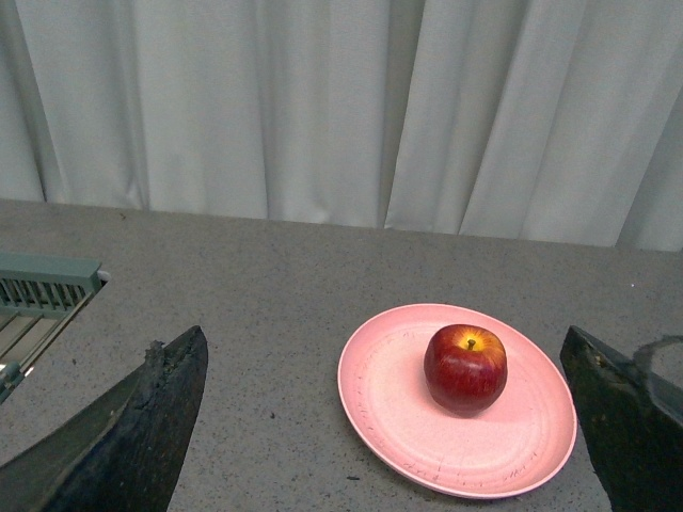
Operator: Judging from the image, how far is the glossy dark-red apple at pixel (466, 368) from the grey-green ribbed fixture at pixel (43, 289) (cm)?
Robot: approx 58.4 centimeters
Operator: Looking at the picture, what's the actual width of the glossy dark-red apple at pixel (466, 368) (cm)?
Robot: It measures about 7.4 centimeters.
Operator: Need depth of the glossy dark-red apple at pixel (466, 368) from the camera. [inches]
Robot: The glossy dark-red apple at pixel (466, 368) sits about 14.8 inches away.
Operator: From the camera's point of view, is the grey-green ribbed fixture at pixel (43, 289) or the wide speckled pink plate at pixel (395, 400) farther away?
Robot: The more distant is the grey-green ribbed fixture.
